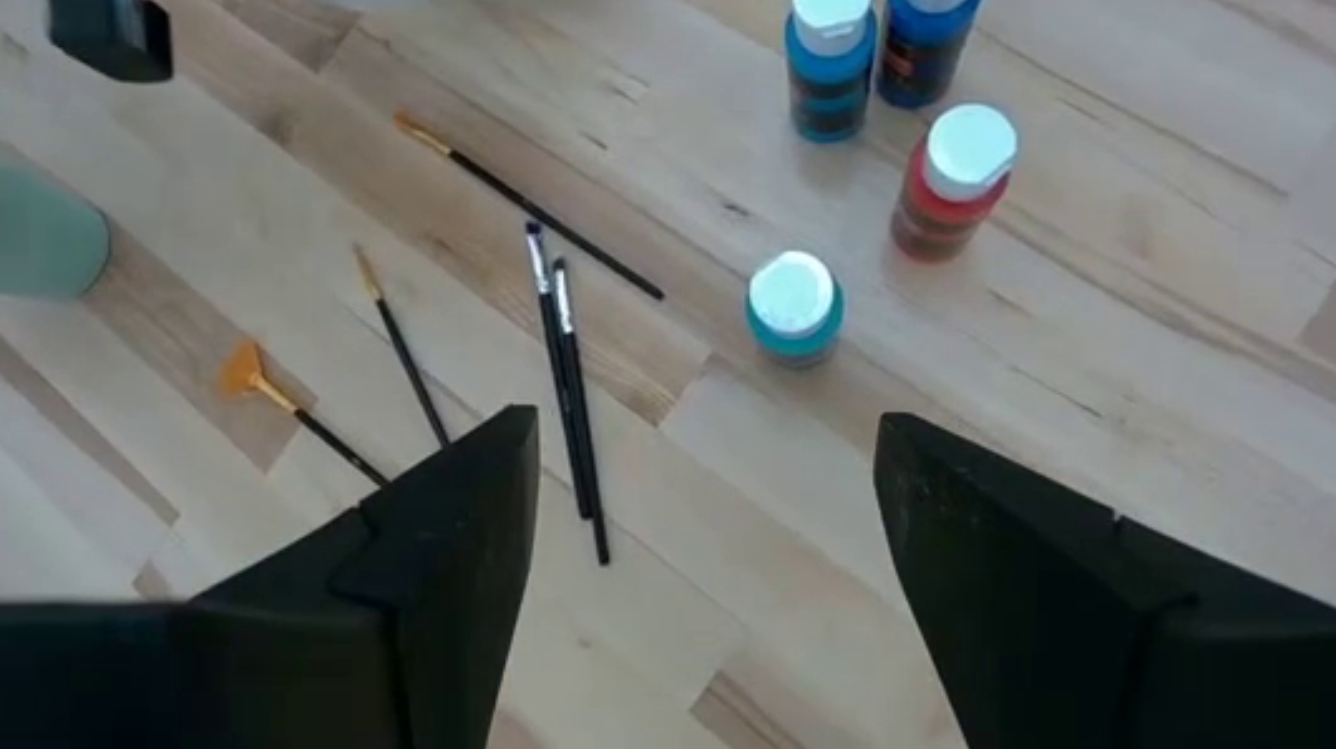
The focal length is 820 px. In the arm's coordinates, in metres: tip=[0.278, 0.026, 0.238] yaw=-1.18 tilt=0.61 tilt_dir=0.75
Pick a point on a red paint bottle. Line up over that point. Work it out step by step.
Red paint bottle: at (954, 182)
Where the gripper would land: (803, 464)
Offset right in the image ≈ 0.055 m
Offset up in the image ≈ 0.087 m
Image right, in the arm's axes = (cos(yaw), sin(yaw)) = (cos(-1.18), sin(-1.18)) = (0.381, -0.925)
Image up, in the arm's axes = (-sin(yaw), cos(yaw)) = (0.925, 0.381)
Move = offset right × image right + offset up × image up = 0.055 × (0.381, -0.925) + 0.087 × (0.925, 0.381) = (0.101, -0.018) m
Target = tip + move = (0.278, 0.026) + (0.101, -0.018) = (0.379, 0.008) m
Length of the move = √(0.101² + (-0.018)²) = 0.103 m
Lined up already (within 0.02 m)? 0.103 ≥ 0.02, so no
